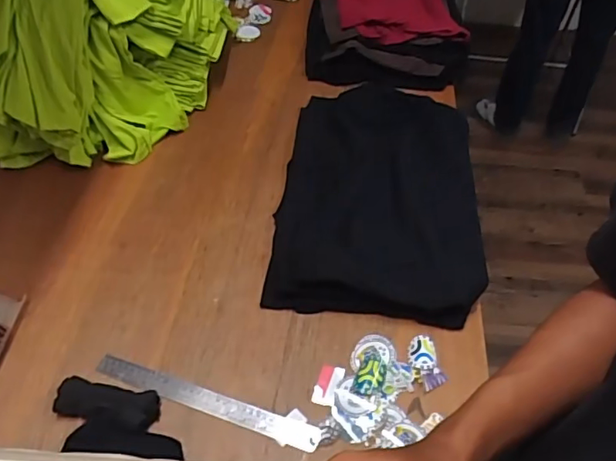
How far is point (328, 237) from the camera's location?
0.84 meters

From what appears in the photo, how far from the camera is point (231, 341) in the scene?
777mm

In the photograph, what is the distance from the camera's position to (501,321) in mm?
1642

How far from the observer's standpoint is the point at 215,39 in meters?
1.11

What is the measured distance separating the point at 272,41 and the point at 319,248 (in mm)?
665

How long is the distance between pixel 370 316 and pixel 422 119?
1.463 ft

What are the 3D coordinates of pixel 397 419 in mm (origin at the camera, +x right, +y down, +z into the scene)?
(125, 260, 698)

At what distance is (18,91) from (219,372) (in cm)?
56.0

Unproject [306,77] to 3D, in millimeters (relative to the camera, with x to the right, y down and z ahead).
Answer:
(0, -351, 1160)

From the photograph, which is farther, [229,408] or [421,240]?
[421,240]

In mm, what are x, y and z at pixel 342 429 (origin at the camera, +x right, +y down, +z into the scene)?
(49, 269, 698)

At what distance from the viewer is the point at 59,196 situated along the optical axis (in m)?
0.98

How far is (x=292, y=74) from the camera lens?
1.19 m

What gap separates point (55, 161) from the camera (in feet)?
3.33

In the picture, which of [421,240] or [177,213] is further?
[177,213]

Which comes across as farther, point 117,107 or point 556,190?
point 556,190

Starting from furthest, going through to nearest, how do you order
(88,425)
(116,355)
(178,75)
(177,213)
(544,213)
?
(544,213) → (178,75) → (177,213) → (116,355) → (88,425)

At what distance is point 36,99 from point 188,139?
25.6 centimetres

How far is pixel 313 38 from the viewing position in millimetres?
1112

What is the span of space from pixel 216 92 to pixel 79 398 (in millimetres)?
653

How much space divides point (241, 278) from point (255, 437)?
248mm

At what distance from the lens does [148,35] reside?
3.143ft

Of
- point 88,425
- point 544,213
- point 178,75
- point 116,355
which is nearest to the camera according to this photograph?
point 88,425
